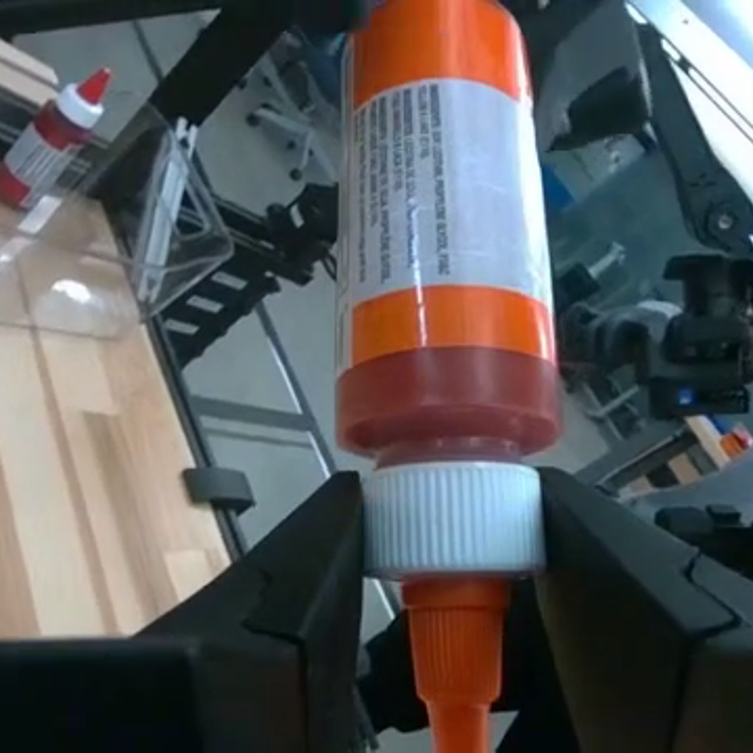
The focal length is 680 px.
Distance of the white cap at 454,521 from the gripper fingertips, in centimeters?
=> The white cap at 454,521 lies roughly 2.1 cm from the fingertips.
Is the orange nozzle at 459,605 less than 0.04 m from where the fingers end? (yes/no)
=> yes
